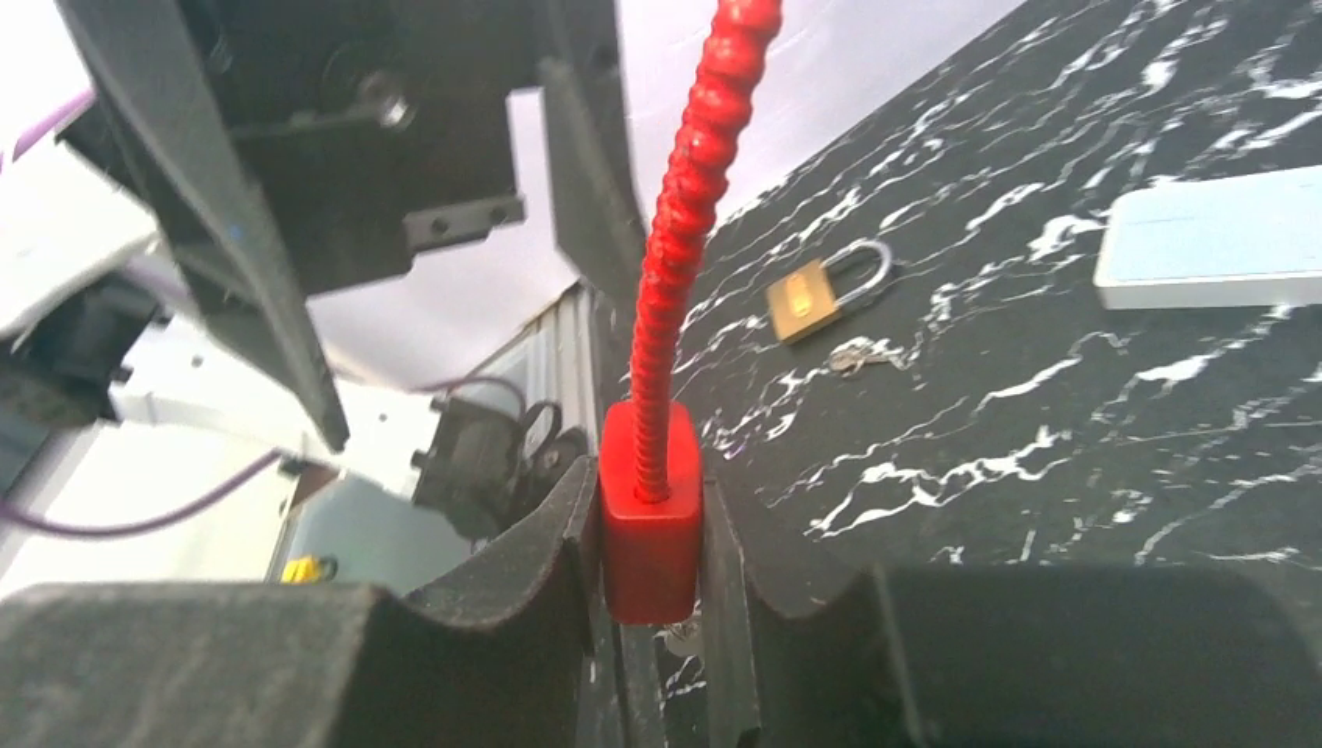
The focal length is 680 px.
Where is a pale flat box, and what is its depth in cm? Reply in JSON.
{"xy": [1216, 237], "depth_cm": 34.5}
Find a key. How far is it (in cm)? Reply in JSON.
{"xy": [866, 356], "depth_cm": 47.6}
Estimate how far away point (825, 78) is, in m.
0.666
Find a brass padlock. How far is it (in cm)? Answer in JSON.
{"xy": [811, 296], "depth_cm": 52.0}
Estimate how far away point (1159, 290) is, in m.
0.357
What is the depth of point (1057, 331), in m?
0.396
